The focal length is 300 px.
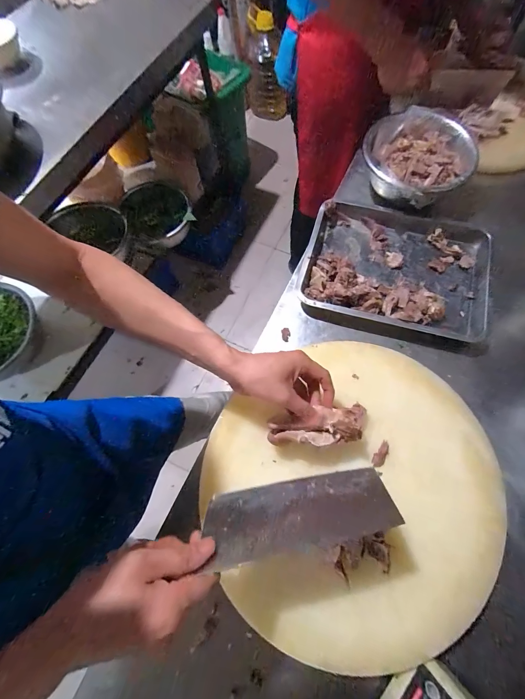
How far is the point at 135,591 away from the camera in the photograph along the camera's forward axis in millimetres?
253

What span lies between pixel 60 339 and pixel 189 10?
3.793ft

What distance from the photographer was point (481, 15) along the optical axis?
117.4 centimetres

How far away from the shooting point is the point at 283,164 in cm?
189.8

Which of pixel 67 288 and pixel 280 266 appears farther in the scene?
pixel 280 266

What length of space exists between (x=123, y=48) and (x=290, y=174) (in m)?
1.072

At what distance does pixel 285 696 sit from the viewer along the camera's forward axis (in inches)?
16.85

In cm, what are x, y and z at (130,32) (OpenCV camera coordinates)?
(-41.0, -101.8, 103.2)

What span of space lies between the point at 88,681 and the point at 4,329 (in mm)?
1063

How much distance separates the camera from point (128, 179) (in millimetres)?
1305

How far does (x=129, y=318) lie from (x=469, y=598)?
57.9 cm

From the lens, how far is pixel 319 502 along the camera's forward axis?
0.335 m

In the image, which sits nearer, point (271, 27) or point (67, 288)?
point (67, 288)

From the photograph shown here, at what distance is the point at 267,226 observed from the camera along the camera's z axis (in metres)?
1.787

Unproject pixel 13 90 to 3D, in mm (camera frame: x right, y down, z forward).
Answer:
(-649, -686, 882)

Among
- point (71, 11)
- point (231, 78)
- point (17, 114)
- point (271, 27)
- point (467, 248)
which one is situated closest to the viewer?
point (467, 248)

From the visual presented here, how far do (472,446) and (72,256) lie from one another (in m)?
0.621

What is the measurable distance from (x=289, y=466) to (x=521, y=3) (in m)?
1.825

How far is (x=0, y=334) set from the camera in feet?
3.636

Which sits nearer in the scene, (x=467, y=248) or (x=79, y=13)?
(x=467, y=248)

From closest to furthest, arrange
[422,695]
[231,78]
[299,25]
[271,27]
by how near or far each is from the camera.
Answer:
[422,695] → [299,25] → [231,78] → [271,27]

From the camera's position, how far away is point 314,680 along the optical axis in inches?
16.81

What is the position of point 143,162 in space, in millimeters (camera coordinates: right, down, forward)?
(-475, -765, 1300)
